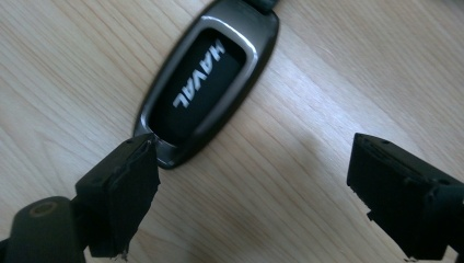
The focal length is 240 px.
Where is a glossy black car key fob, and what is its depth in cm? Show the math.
Position in the image: (211, 68)
Endpoints: (172, 51), (241, 100)
Span in the image = sqrt((241 - 172)**2 + (100 - 51)**2) = 85 px
Physical span ~ 4.0 cm
Depth = focal length * physical span / span in the image = 240 * 4.0 / 85 = 11.3 cm
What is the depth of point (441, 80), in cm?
11.9
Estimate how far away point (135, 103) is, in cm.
12.6
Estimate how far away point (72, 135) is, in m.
0.13
